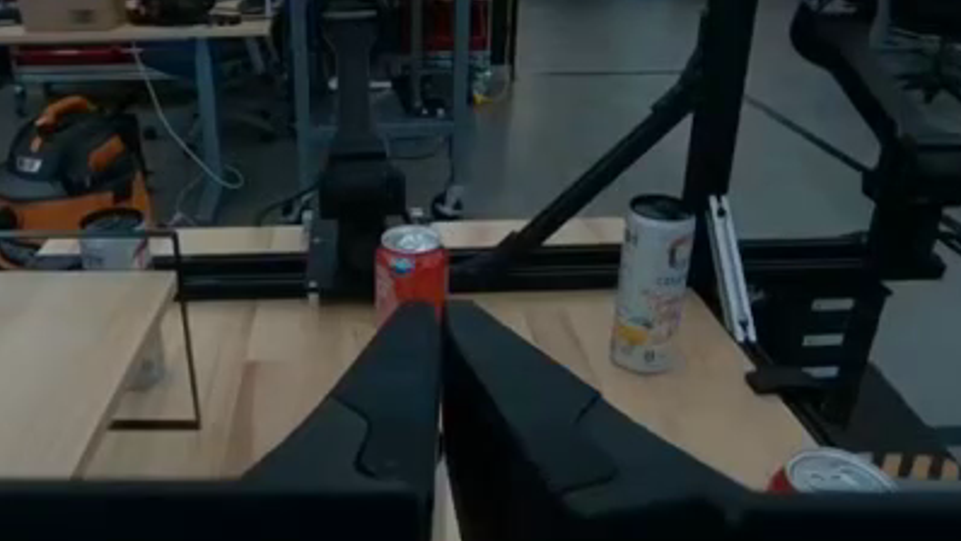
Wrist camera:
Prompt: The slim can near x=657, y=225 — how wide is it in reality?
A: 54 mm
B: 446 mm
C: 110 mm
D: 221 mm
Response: A

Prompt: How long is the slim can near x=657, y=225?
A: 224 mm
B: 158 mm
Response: B

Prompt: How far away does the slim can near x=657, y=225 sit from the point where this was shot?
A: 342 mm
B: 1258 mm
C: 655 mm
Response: C

